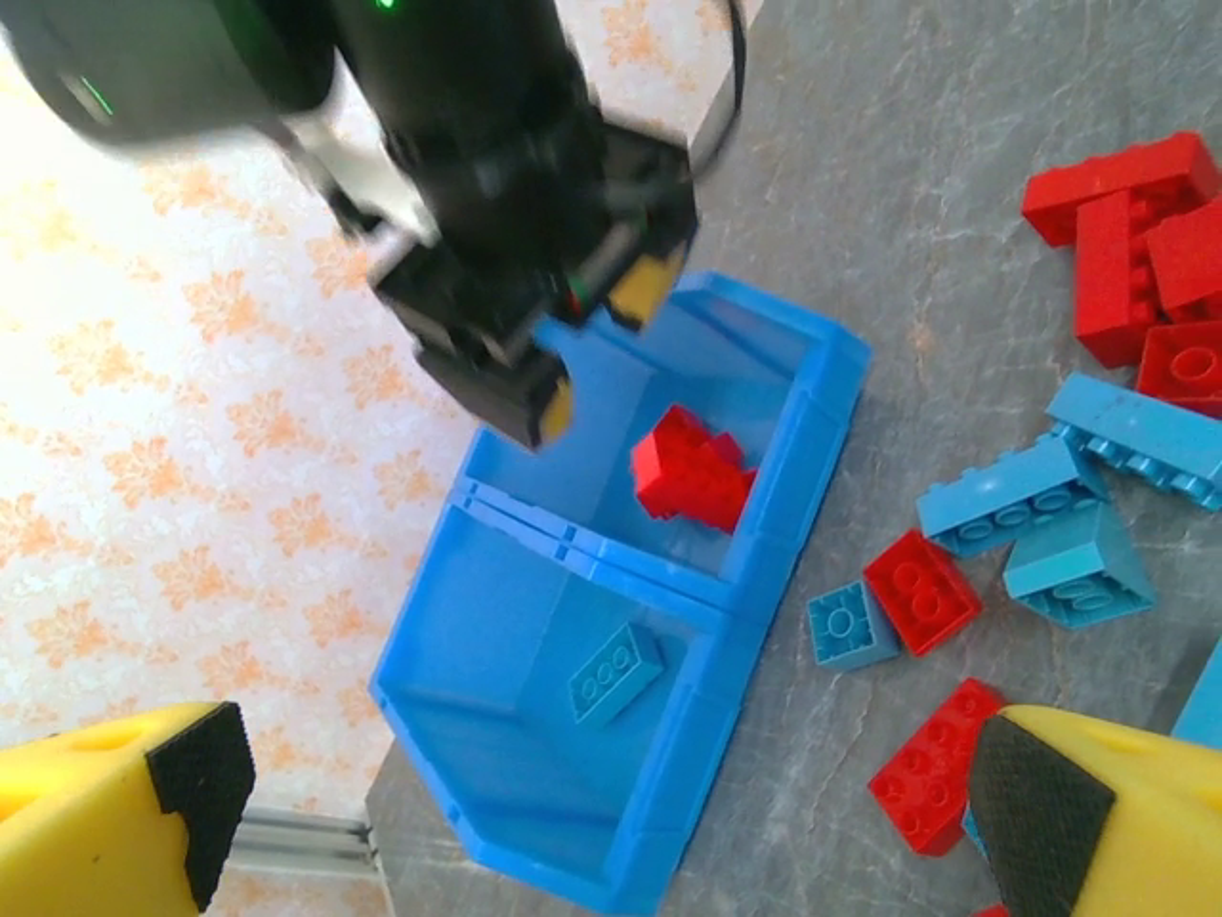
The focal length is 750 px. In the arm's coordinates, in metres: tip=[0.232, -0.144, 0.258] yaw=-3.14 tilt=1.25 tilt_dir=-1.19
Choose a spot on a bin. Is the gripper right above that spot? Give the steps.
Bin: at (631, 870)
Spot straight below the gripper: right of the image
Offset right in the image ≈ -0.224 m
Offset up in the image ≈ 0.024 m
Image right, in the arm's axes = (cos(yaw), sin(yaw)) = (cos(-3.14), sin(-3.14)) = (-1.000, -0.002)
Image up, in the arm's axes = (-sin(yaw), cos(yaw)) = (0.002, -1.000)
Move = offset right * image right + offset up * image up = -0.224 * (-1.000, -0.002) + 0.024 * (0.002, -1.000) = (0.224, -0.024) m
Goal = tip + move = (0.232, -0.144) + (0.224, -0.024) = (0.456, -0.168) m
Length of the move = sqrt(0.224^2 + (-0.024)^2) = 0.225 m
Lined up (within 0.02 m)? 0.225 >= 0.02, so no
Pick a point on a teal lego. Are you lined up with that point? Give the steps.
Teal lego: at (615, 673)
Spot straight below the gripper: right of the image
Offset right in the image ≈ -0.261 m
Offset up in the image ≈ 0.137 m
Image right, in the arm's axes = (cos(yaw), sin(yaw)) = (cos(-3.14), sin(-3.14)) = (-1.000, -0.002)
Image up, in the arm's axes = (-sin(yaw), cos(yaw)) = (0.002, -1.000)
Move = offset right * image right + offset up * image up = -0.261 * (-1.000, -0.002) + 0.137 * (0.002, -1.000) = (0.261, -0.136) m
Goal = tip + move = (0.232, -0.144) + (0.261, -0.136) = (0.493, -0.280) m
Length of the move = sqrt(0.261^2 + (-0.136)^2) = 0.294 m
Lined up (within 0.02 m)? 0.294 >= 0.02, so no
